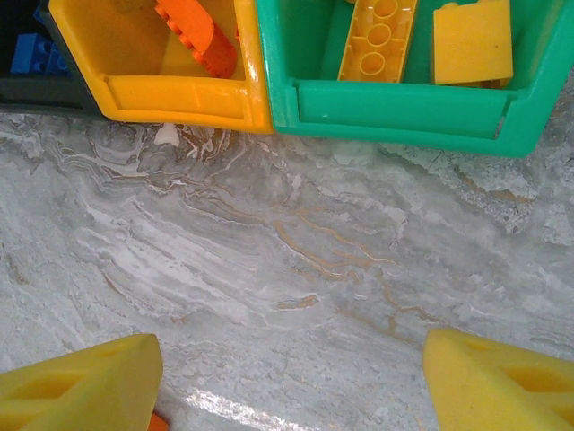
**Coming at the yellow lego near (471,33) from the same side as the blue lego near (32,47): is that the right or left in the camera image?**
left

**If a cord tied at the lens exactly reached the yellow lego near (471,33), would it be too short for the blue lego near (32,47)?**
yes

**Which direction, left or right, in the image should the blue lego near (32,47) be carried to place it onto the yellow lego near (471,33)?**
right

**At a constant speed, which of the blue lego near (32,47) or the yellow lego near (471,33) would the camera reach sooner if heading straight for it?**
the yellow lego

